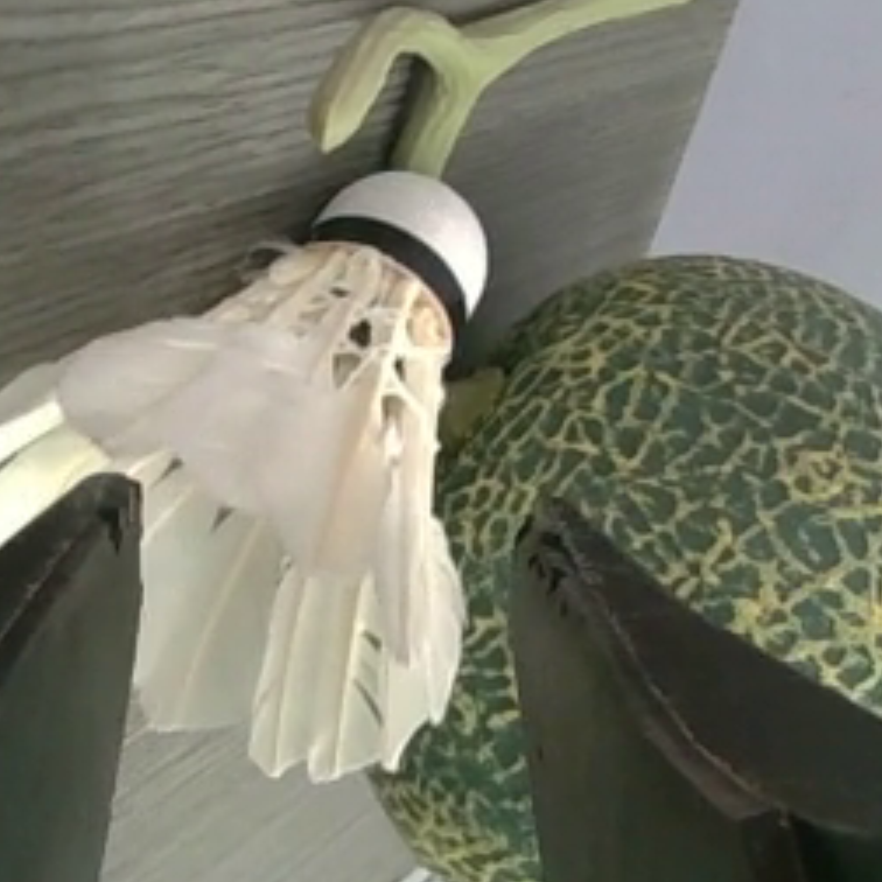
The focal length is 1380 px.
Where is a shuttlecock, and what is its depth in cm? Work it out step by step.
Pixel: (274, 421)
Edge pixels: (179, 321), (416, 733)
Size in the image = √((416 − 179)² + (733 − 321)²) = 475 px
True size ≈ 5.7 cm
Distance from the camera = focal length × true size / size in the image = 1380 × 5.7 / 475 = 16.6 cm
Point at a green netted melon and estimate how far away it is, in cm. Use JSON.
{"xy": [764, 439], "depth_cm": 19.2}
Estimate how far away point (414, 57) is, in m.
0.208
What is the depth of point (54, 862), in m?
0.109
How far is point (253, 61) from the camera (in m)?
0.179
